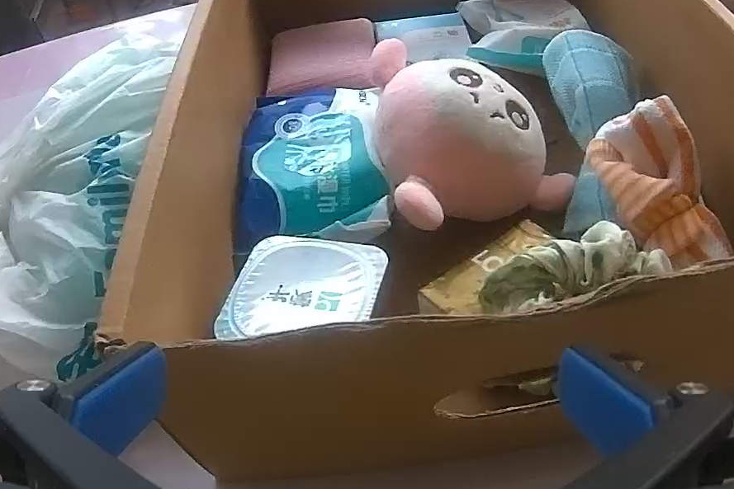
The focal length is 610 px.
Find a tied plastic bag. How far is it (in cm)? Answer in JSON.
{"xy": [18, 284], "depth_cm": 28.5}
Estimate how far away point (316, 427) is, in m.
0.233
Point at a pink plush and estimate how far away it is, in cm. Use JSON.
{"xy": [458, 142], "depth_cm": 30.4}
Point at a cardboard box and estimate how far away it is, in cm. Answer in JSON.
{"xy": [403, 387], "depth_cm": 21.2}
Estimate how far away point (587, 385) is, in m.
0.107
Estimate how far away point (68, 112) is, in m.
0.344
